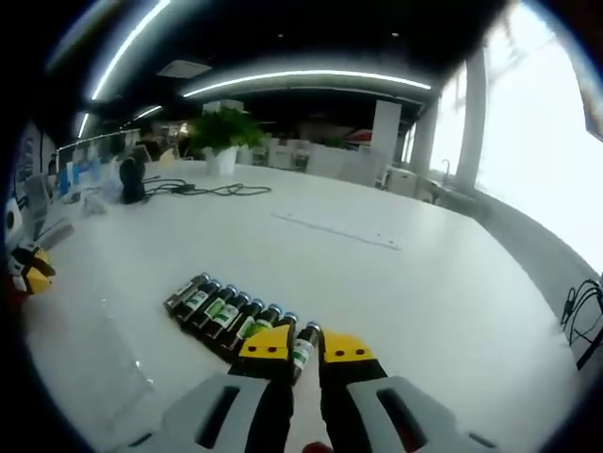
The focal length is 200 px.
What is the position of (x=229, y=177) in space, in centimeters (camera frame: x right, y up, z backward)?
(-34.2, 22.3, -76.0)

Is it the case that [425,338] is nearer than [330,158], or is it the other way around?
[425,338]

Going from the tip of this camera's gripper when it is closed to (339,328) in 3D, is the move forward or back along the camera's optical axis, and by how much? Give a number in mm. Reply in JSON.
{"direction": "forward", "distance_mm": 60}

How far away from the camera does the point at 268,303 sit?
209 mm

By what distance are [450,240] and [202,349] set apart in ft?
1.91

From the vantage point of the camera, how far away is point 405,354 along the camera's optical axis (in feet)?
0.51

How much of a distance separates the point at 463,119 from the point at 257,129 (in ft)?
9.33

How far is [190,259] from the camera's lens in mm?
254

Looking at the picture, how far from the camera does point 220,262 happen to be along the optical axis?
0.26 metres

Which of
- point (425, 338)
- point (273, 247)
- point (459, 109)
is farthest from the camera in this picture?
point (459, 109)

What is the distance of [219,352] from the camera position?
13.9 cm

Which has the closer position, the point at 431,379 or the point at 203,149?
the point at 431,379

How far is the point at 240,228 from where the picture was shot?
14.32 inches

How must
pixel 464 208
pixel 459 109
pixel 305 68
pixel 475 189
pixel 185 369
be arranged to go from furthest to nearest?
pixel 305 68 > pixel 459 109 > pixel 475 189 > pixel 464 208 > pixel 185 369

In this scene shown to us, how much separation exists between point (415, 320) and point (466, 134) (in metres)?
2.76

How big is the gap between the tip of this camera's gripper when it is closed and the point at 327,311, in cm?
8.7

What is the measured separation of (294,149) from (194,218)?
162.14 inches

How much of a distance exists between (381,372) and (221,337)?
0.14 meters

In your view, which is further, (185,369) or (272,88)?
(272,88)

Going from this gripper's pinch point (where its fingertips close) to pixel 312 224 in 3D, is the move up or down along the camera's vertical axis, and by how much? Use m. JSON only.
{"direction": "up", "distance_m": 0.071}

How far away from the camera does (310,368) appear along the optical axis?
0.465 feet

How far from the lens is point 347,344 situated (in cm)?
8.5

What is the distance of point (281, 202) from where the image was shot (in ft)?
1.76

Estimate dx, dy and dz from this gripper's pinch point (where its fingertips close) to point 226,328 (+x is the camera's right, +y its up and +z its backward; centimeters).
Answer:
(-8.7, -3.1, -2.2)

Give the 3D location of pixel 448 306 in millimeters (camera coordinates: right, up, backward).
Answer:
(198, -108, -221)

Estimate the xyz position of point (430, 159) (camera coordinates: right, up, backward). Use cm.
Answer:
(236.5, 143.6, -325.4)

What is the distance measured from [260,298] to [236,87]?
568.0 cm
